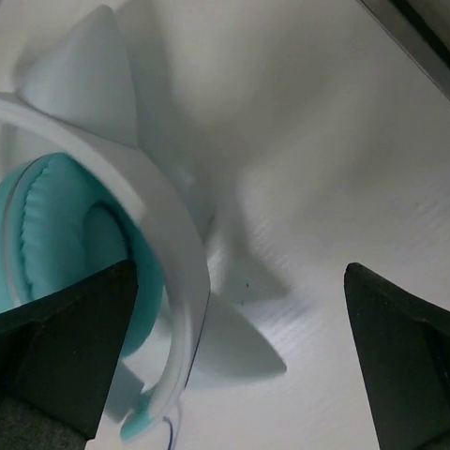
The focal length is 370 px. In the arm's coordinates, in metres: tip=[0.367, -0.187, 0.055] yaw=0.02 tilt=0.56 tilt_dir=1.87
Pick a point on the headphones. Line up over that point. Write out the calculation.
Headphones: at (81, 210)
Where the gripper would land: (254, 236)
Error right in the picture ≈ -0.054 m
Error up in the picture ≈ 0.027 m
Picture right, in the arm's axes = (cos(yaw), sin(yaw)) = (cos(0.02), sin(0.02)) = (1.000, 0.020)
Picture up, in the arm's axes = (-sin(yaw), cos(yaw)) = (-0.020, 1.000)
Move = error right * picture right + error up * picture up = -0.054 * (1.000, 0.020) + 0.027 * (-0.020, 1.000) = (-0.055, 0.026) m
Goal = tip + move = (0.367, -0.187) + (-0.055, 0.026) = (0.312, -0.161) m
Length of the move = sqrt((-0.055)^2 + 0.026^2) = 0.061 m
Already lined up (within 0.02 m)? 0.061 >= 0.02, so no
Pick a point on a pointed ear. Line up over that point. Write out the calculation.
Pointed ear: at (81, 84)
Where the gripper would land: (254, 236)
Error right in the picture ≈ -0.055 m
Error up in the picture ≈ 0.070 m
Picture right, in the arm's axes = (cos(yaw), sin(yaw)) = (cos(0.02), sin(0.02)) = (1.000, 0.020)
Picture up, in the arm's axes = (-sin(yaw), cos(yaw)) = (-0.020, 1.000)
Move = error right * picture right + error up * picture up = -0.055 * (1.000, 0.020) + 0.070 * (-0.020, 1.000) = (-0.056, 0.069) m
Goal = tip + move = (0.367, -0.187) + (-0.056, 0.069) = (0.311, -0.118) m
Length of the move = sqrt((-0.056)^2 + 0.069^2) = 0.089 m
Already lined up (within 0.02 m)? 0.089 >= 0.02, so no
